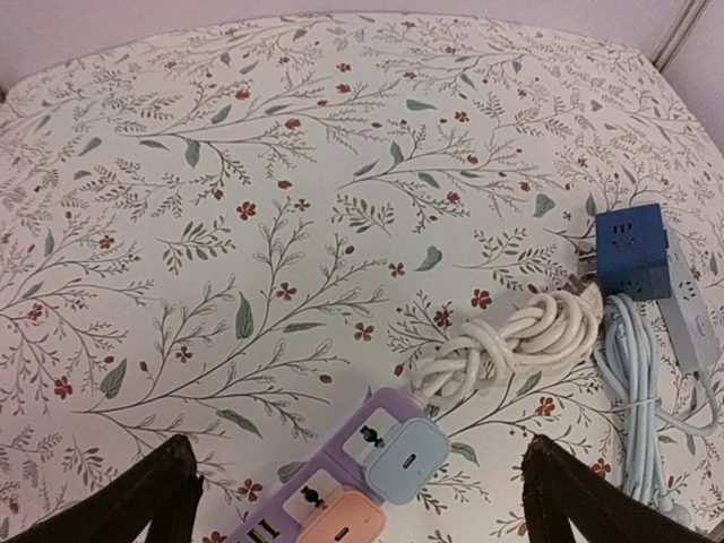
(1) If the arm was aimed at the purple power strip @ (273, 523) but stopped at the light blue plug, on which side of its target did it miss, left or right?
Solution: Right.
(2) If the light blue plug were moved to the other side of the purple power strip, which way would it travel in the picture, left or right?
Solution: Left.
